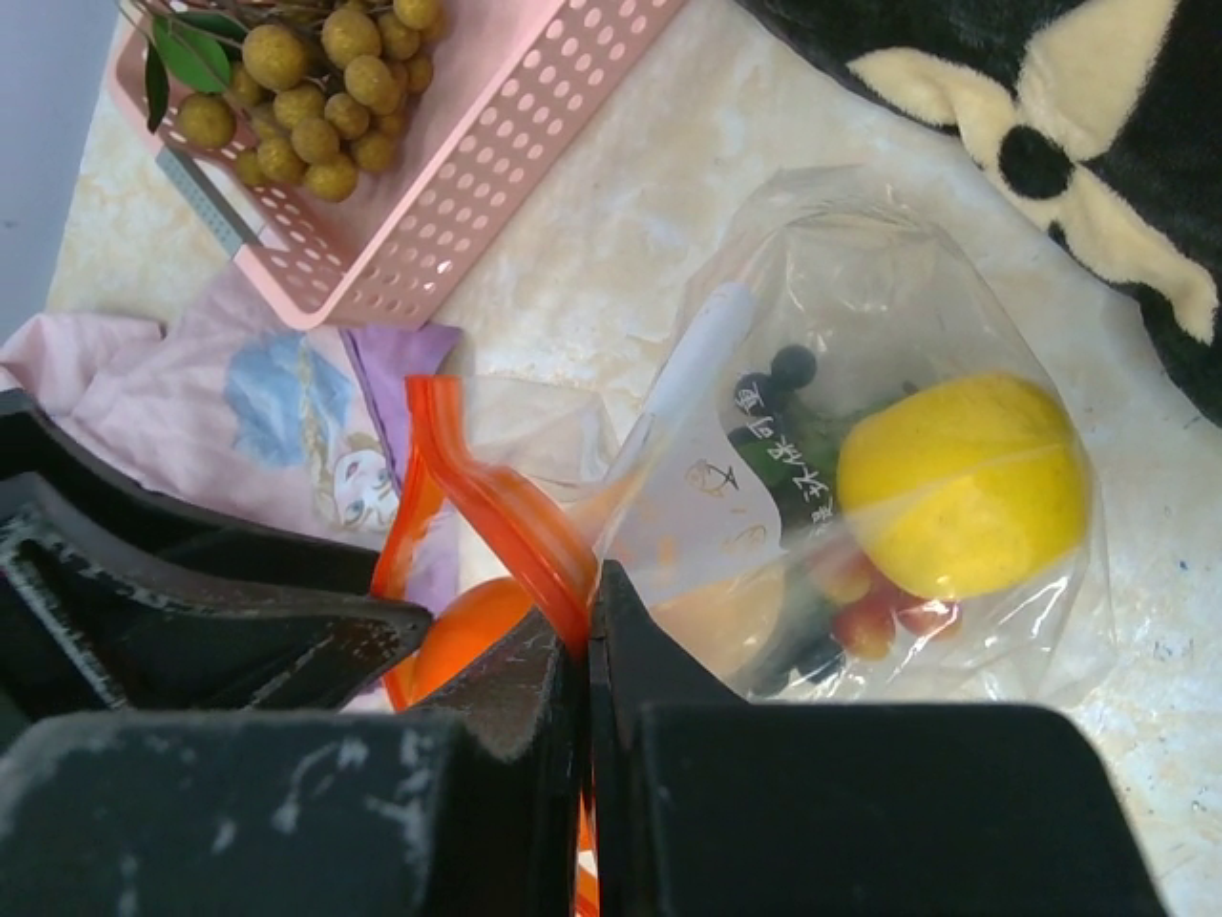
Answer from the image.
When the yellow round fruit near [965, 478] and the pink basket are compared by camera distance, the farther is the pink basket.
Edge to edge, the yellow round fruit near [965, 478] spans 0.081 metres.
